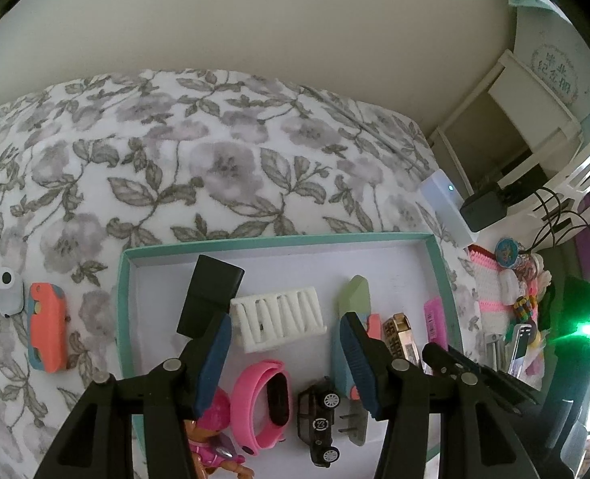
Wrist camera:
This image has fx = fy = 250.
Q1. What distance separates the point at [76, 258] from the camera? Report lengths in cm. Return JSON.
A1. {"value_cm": 14.4}

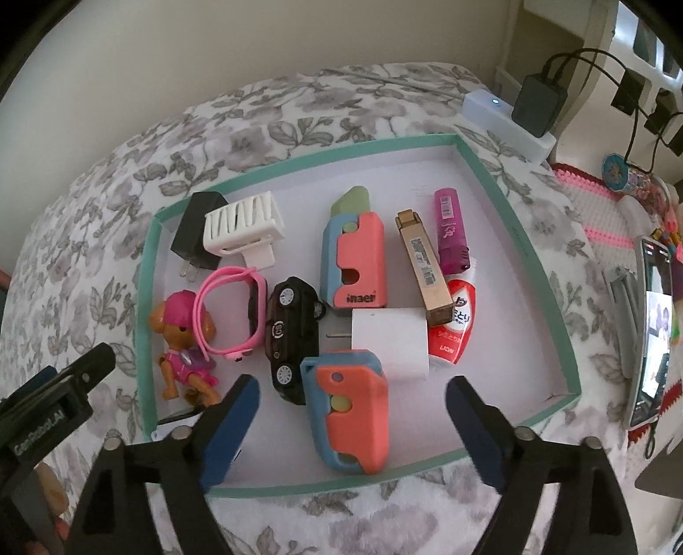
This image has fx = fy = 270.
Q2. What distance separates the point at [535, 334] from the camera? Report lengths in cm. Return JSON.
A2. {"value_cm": 15.1}

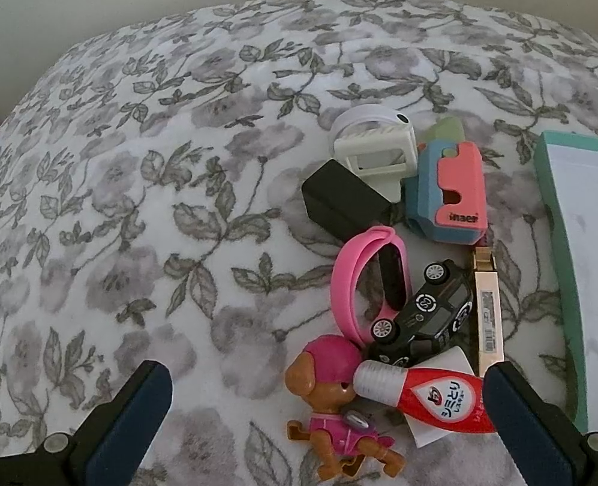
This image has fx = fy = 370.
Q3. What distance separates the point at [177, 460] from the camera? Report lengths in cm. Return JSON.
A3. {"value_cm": 18.9}

